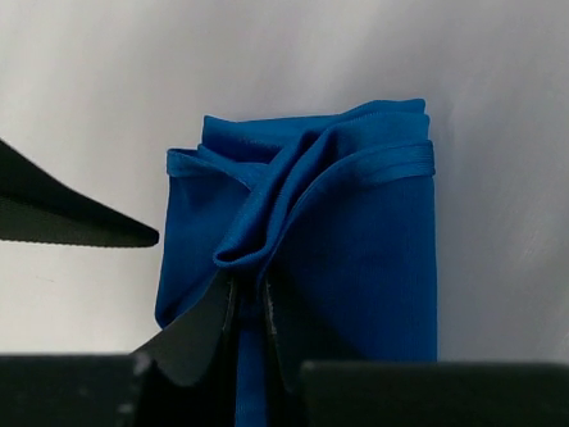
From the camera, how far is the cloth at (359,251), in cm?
12.1

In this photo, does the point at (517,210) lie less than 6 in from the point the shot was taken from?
Yep

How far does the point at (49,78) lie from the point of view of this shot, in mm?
245

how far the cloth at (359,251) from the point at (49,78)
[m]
0.199

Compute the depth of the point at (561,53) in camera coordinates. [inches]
4.7

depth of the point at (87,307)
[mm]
213

